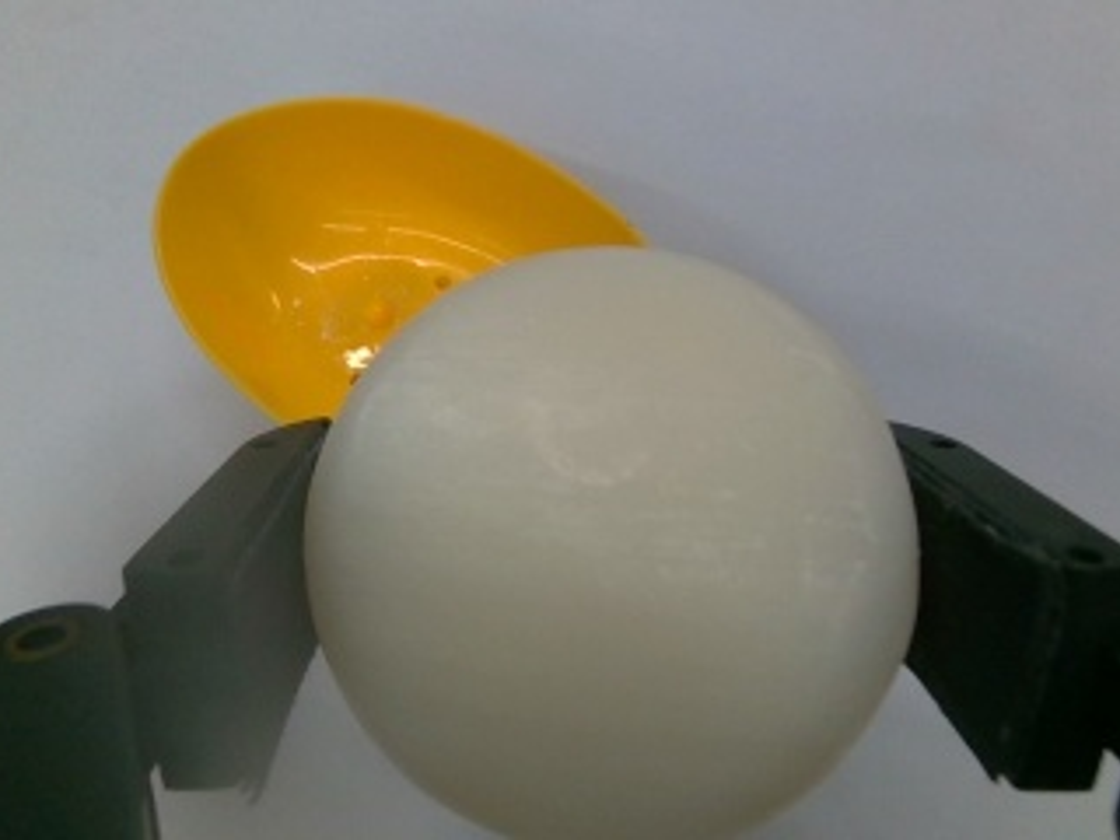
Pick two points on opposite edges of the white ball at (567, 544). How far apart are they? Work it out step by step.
True size ≈ 6.3 cm
Edge pixels: (306, 544), (915, 544)
Size in the image = 915 − 306 = 609 px
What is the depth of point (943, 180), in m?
0.212
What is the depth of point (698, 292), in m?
0.082
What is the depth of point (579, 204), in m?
0.164
